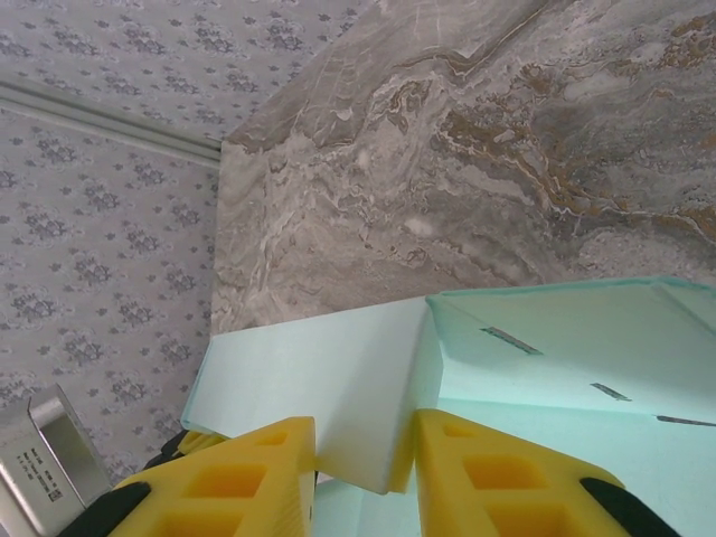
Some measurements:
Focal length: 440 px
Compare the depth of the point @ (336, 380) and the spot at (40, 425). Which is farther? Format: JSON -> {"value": "spot at (40, 425)"}
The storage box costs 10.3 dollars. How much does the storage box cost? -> 10.3 dollars
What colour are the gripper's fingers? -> The gripper's fingers are yellow.
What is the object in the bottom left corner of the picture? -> It is a silver metallic device with small dark printing on it.
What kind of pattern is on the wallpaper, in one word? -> Floral
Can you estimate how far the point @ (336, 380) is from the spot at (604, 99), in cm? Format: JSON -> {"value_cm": 25.6}
